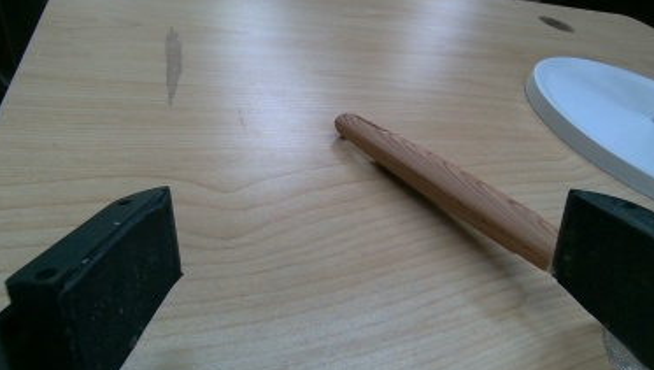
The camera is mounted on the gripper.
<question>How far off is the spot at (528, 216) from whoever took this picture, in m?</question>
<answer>0.149 m</answer>
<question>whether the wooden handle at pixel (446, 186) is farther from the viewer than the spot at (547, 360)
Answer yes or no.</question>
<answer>yes</answer>
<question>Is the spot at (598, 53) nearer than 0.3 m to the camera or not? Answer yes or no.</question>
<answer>no</answer>
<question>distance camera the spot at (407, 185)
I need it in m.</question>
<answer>0.189 m</answer>
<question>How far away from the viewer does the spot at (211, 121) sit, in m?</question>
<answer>0.192 m</answer>
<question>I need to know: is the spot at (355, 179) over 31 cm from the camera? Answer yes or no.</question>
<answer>no</answer>
